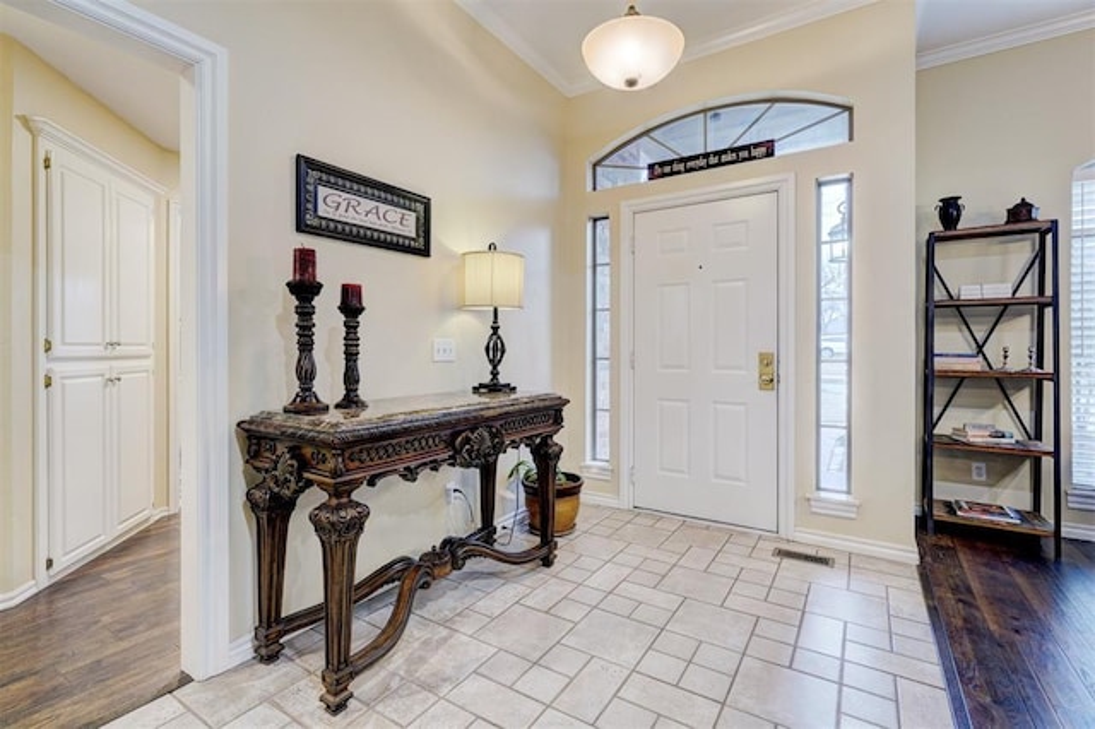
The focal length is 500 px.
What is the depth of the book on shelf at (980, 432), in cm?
289.3
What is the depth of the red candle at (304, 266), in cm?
171.7
